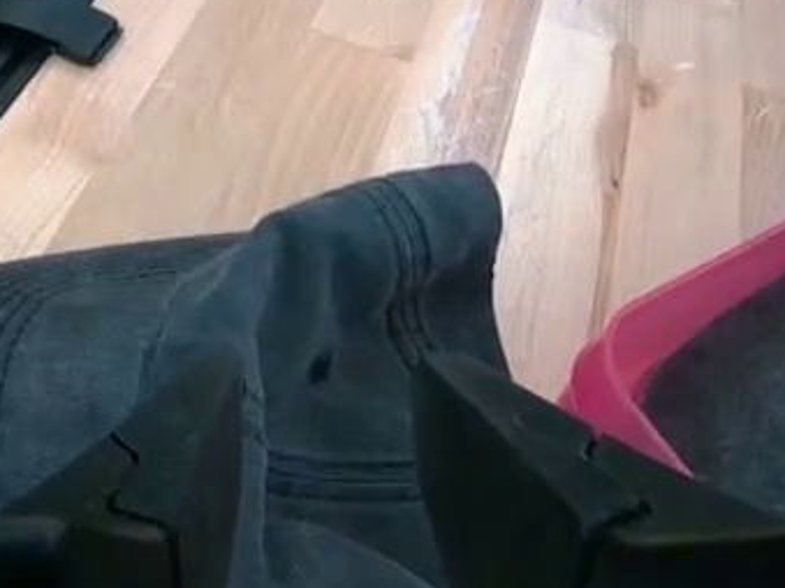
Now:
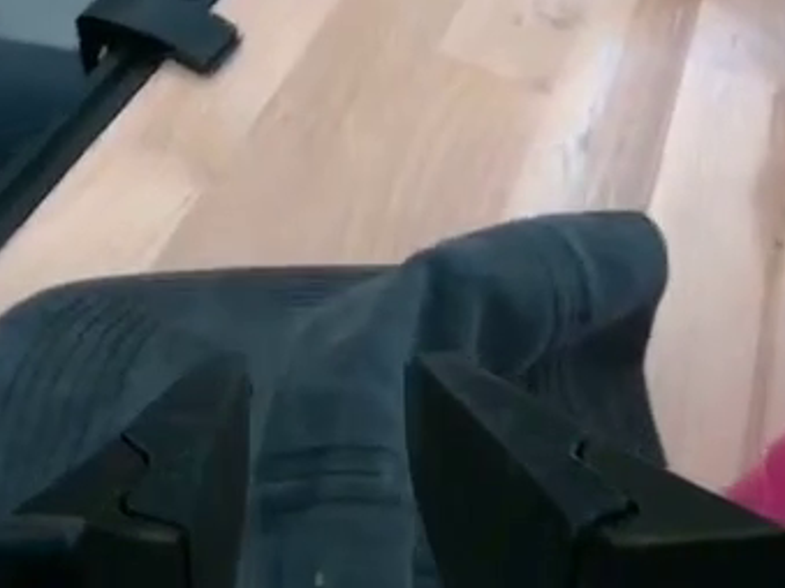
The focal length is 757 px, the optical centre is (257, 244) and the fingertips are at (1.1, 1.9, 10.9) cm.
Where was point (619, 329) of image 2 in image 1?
[461, 272]
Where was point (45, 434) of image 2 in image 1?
out of view
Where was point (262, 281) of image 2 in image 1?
[144, 253]
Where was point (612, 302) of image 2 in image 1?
[451, 247]
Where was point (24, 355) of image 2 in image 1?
out of view
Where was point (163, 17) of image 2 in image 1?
[45, 14]
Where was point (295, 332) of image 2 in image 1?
[168, 297]
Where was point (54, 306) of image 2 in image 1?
out of view
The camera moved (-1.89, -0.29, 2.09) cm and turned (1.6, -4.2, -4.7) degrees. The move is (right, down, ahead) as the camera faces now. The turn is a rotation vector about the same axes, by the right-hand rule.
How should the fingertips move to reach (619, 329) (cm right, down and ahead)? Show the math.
Same point in image 1: (461, 272)
Lens distortion: small
Without the rotation = (461, 272) rotated by (-1.6, 4.2, 4.7) degrees = (518, 313)
Shift in x = 518 − 619 = -101 px
Pixels from centre = 518 − 257 = 261 px
Depth = (focal length × move right − pixels from centre × move ahead) / shift = (757 × (-1.89) − 261 × 2.09) / (-101) = (-1430.73 − 545.49) / (-101) = -1976.22 / (-101) = 19.6 cm
Right of the camera = (x − centre x) × depth / focal length = (619 − 257) × 19.6 / 757 = 9.4 cm
Down from the camera = (y − centre y) × depth / focal length = (329 − 244) × 19.6 / 757 = 2.2 cm
Offset = (right, down, depth) − fingertips = (9.4, 2.2, 19.6) − (1.1, 1.9, 10.9) = (8.3, 0.3, 8.7) cm
If I closed now, would that point be between the fingertips? no
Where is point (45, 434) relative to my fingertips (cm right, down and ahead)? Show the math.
Same point in image 1: out of view, so can't triangulate
Depth by eye ≈ 15.7 cm
Right of the camera = (x − centre x) × depth / focal length = (45 − 257) × 15.7 / 757 = -4.4 cm
Down from the camera = (y − centre y) × depth / focal length = (434 − 244) × 15.7 / 757 = 3.9 cm
Offset = (right, down, depth) − fingertips = (-4.4, 3.9, 15.7) − (1.1, 1.9, 10.9) = (-5.5, 2.0, 4.8) cm
If I closed now, would that point be between the fingertips? no
